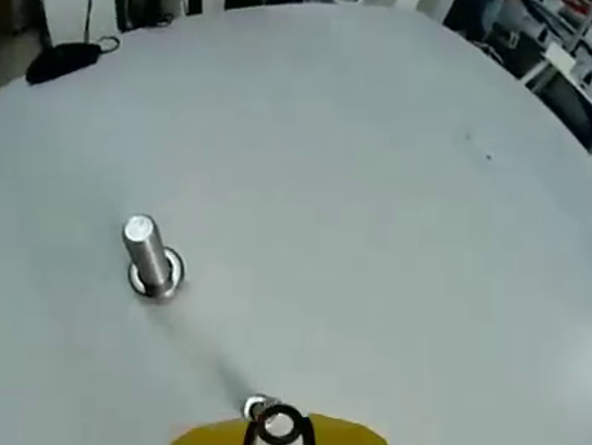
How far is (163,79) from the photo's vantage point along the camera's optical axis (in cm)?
33.4

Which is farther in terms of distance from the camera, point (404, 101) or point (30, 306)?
point (404, 101)

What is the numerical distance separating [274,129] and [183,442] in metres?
0.282

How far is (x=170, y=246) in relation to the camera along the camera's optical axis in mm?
217

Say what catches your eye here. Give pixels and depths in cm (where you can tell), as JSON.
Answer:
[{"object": "threaded stud", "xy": [150, 255], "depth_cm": 15.7}, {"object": "white tabletop", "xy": [396, 197], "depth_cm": 29.2}, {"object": "washer", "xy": [280, 425]}]

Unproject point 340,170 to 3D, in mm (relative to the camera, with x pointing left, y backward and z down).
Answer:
(-41, -294, -47)

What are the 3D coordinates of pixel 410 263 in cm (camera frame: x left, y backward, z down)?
(-9.3, -25.3, 3.1)

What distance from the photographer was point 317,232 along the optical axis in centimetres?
24.9

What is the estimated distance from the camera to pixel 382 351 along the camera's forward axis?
0.674ft

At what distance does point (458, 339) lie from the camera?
22.4cm

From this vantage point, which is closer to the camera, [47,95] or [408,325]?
[408,325]

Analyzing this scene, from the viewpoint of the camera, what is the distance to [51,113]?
278 millimetres

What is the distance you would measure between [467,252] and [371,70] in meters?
0.303

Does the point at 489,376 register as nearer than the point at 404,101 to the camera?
Yes

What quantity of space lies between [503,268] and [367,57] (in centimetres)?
36.7

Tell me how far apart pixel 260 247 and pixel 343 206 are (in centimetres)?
8.2

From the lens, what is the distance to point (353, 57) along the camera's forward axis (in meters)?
0.455

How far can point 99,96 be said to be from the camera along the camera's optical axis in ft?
0.995
